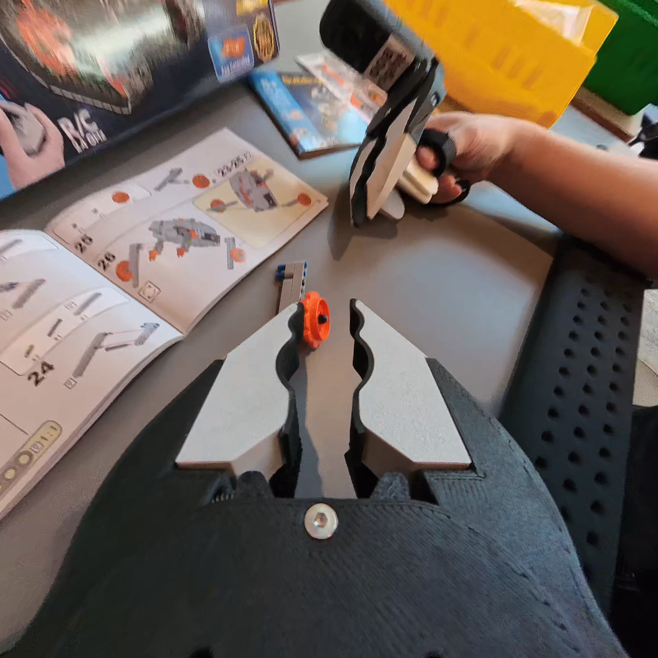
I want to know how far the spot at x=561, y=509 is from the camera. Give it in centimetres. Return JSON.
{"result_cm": 18.6}

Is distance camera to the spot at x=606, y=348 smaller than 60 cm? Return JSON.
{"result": true}

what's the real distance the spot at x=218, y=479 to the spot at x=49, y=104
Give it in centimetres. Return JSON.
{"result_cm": 26.2}

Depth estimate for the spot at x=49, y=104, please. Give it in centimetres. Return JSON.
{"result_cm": 17.7}

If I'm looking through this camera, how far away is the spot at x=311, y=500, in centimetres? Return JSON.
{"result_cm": 5.3}

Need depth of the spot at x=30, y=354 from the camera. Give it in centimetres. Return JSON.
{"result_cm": 15.2}

